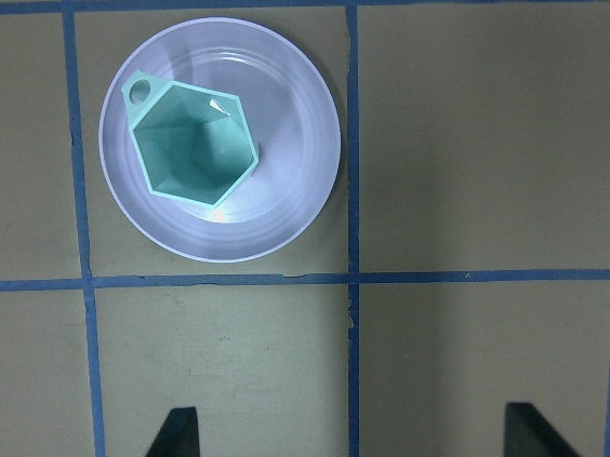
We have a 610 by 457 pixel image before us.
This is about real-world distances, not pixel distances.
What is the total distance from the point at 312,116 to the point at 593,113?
0.799 ft

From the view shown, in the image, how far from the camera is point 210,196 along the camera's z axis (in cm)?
39.2

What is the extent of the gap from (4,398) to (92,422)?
87 millimetres

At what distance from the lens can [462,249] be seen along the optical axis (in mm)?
454

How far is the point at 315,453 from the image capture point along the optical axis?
48.7cm

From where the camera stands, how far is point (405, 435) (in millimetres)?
482

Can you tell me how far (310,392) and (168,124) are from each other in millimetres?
275

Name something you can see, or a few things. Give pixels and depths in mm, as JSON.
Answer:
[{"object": "cup", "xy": [193, 147], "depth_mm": 445}]

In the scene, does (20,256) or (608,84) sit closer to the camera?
(608,84)

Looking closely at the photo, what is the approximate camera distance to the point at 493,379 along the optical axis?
0.471m

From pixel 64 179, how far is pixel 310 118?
0.745 ft

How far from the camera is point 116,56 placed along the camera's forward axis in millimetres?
438

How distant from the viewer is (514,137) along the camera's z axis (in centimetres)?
43.8

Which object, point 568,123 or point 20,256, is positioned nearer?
point 568,123

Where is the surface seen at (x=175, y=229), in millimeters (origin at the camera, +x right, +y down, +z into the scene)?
(-113, 1, 446)

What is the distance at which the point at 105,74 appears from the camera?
1.447 feet

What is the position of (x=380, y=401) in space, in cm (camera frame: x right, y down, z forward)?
(7.1, 16.5, 47.8)
